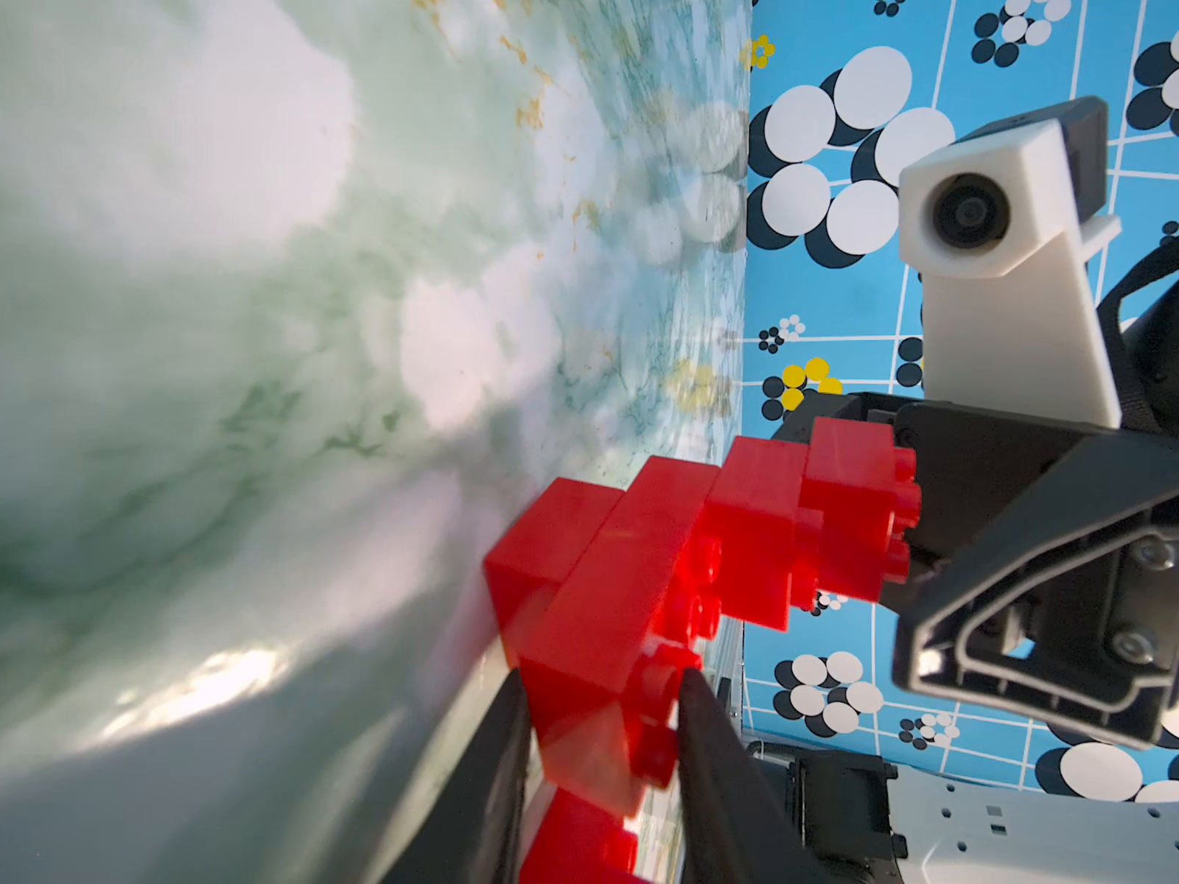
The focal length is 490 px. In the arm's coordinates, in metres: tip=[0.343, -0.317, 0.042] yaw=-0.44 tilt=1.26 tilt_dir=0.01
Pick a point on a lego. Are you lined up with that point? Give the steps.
Lego: pixel (628, 581)
Going straight down, the gripper lands at: (476, 670)
Error right in the picture ≈ 0.003 m
Error up in the picture ≈ 0.020 m
Picture right, in the arm's axes = (cos(yaw), sin(yaw)) = (cos(-0.44), sin(-0.44)) = (0.905, -0.426)
Picture up, in the arm's axes = (-sin(yaw), cos(yaw)) = (0.426, 0.905)
Move = error right * picture right + error up * picture up = 0.003 * (0.905, -0.426) + 0.020 * (0.426, 0.905) = (0.011, 0.017) m
Target = tip + move = (0.343, -0.317) + (0.011, 0.017) = (0.354, -0.300) m
Distance to move = sqrt(0.011^2 + 0.017^2) = 0.02025 m
Lined up (within 0.02 m)? 0.02025 >= 0.02, so no
